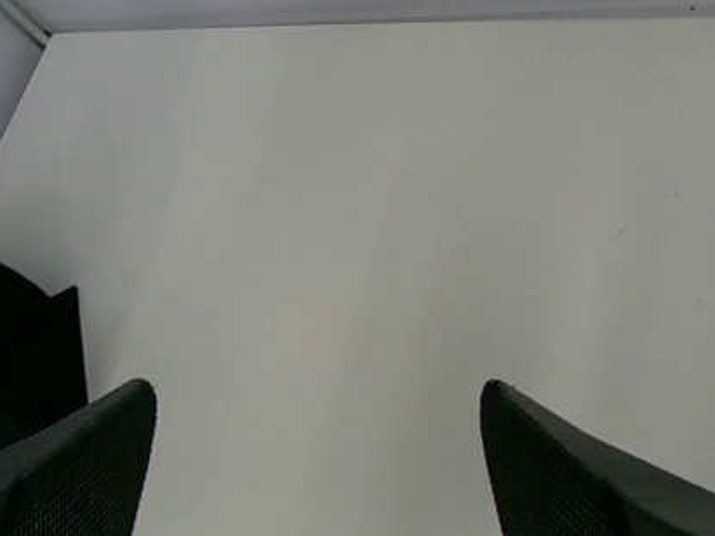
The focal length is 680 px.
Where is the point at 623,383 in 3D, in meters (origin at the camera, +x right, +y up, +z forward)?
(0.196, -0.086, 0.506)

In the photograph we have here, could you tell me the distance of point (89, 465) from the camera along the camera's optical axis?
0.345 feet

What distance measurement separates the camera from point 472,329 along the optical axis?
0.563 meters

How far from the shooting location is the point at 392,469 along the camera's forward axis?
53.8 cm

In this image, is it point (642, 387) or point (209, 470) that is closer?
point (642, 387)

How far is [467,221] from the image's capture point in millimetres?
604

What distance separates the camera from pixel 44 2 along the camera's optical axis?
0.890 m

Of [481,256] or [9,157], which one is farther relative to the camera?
[9,157]

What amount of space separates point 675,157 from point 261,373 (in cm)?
39.3

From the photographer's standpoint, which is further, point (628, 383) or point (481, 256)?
point (481, 256)

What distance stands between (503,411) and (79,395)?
619 mm

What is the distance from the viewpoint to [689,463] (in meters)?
0.470

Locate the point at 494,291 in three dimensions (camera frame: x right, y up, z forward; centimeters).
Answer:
(11.3, -2.0, 56.9)

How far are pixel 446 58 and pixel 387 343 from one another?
0.295 m

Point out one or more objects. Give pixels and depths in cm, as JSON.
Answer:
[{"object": "tabletop", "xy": [456, 199], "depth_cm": 61.7}]

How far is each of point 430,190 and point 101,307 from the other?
14.49 inches

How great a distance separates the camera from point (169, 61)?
832mm

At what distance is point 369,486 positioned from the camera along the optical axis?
53.9 cm
